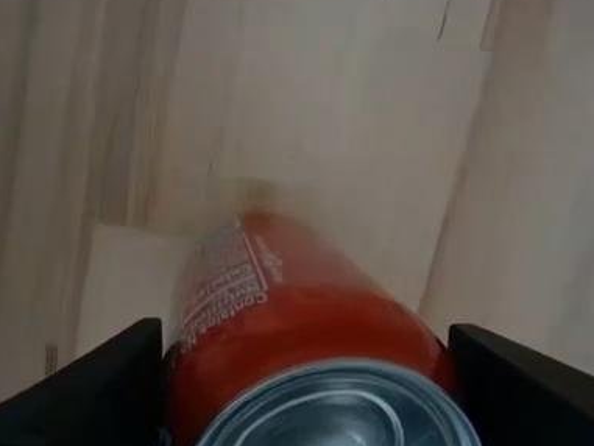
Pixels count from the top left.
I need the distance from the fingertips to the red can @ (301,384). Measure in cm. About 2.8 centimetres.
